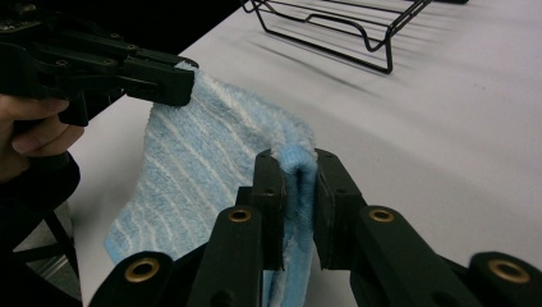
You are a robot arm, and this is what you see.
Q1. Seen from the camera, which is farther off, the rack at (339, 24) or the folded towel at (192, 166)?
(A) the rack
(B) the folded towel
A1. A

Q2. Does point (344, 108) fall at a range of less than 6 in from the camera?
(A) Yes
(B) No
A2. B

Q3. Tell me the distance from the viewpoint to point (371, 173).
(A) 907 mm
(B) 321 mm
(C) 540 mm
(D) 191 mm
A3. D

